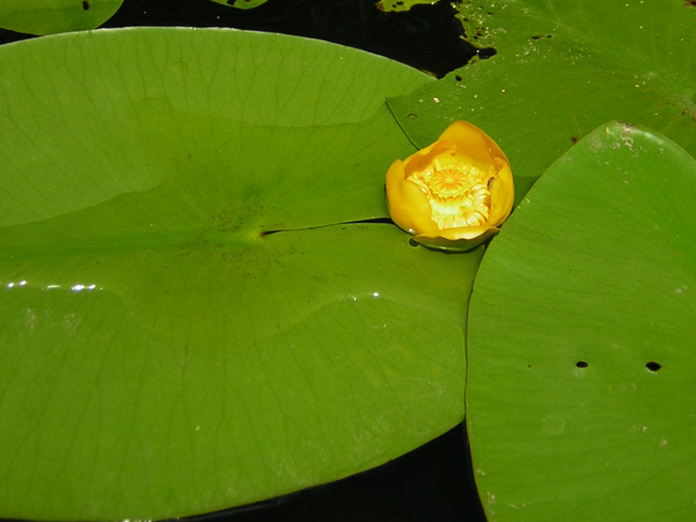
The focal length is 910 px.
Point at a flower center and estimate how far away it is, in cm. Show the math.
Pixel: (455, 192)
Opposite edges: (422, 169), (487, 218)
Apparent span = sqrt((487 - 422)**2 + (218 - 169)**2) = 81 px
Actual span ~ 3.0 cm
Depth = focal length * actual span / apparent span = 910 * 3.0 / 81 = 33.7 cm
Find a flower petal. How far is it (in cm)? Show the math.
Pixel: (456, 238)
Opposite edges: (412, 239), (498, 232)
Apparent span = sqrt((498 - 412)**2 + (239 - 232)**2) = 86 px
Actual span ~ 3.1 cm
Depth = focal length * actual span / apparent span = 910 * 3.1 / 86 = 32.8 cm
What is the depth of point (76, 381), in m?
0.29
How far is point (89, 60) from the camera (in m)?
0.35
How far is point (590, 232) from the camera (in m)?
0.32
